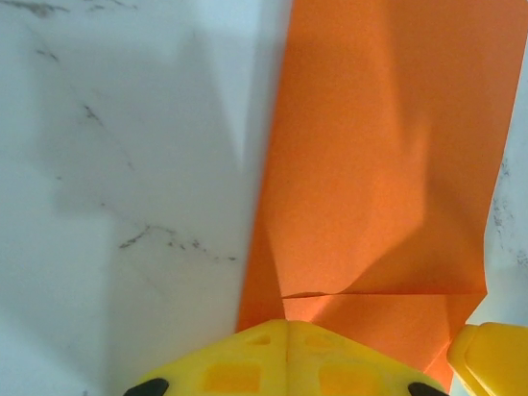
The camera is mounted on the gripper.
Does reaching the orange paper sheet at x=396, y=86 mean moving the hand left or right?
Right

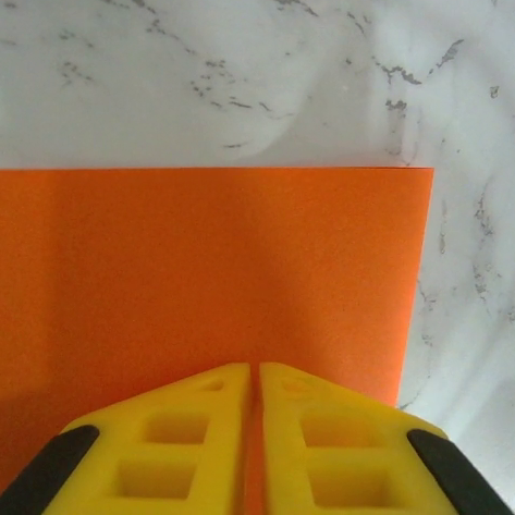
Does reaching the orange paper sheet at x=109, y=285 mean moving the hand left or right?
Left

